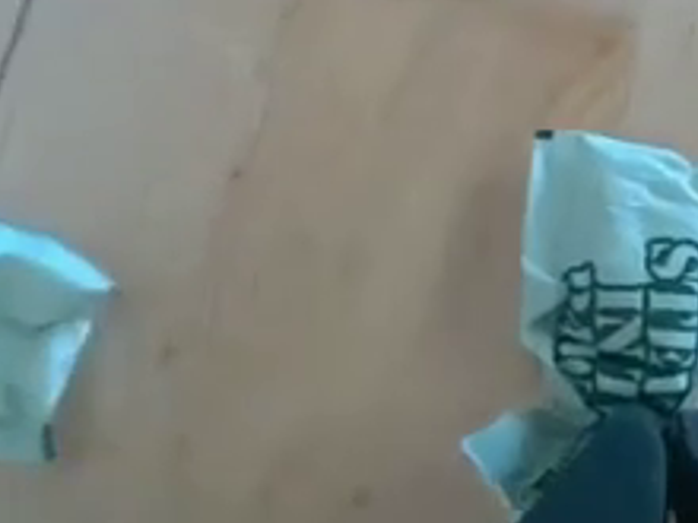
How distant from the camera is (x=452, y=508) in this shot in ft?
0.367

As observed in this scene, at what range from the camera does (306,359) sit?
4.77 inches

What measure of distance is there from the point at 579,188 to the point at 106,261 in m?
0.057

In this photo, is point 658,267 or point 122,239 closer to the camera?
point 658,267

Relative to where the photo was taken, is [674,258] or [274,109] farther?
[274,109]

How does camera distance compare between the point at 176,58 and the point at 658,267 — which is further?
the point at 176,58

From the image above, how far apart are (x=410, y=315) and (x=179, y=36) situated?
4.8 cm

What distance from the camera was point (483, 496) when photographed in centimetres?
11.1

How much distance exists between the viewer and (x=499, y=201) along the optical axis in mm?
122

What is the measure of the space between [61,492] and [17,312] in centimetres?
2.0

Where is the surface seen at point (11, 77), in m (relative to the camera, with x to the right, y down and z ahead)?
(-0.040, -0.023, 0.142)

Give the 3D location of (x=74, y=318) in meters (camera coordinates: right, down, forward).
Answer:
(-0.029, 0.006, 0.123)

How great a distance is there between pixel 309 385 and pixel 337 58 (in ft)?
0.135

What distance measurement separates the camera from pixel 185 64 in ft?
0.449

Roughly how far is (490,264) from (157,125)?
4.5 cm

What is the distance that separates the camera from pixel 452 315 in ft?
0.390

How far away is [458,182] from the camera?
0.124 m

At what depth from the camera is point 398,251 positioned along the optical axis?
0.402 ft

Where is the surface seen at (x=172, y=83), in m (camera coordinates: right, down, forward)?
(-0.021, -0.022, 0.136)

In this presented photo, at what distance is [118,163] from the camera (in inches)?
5.30
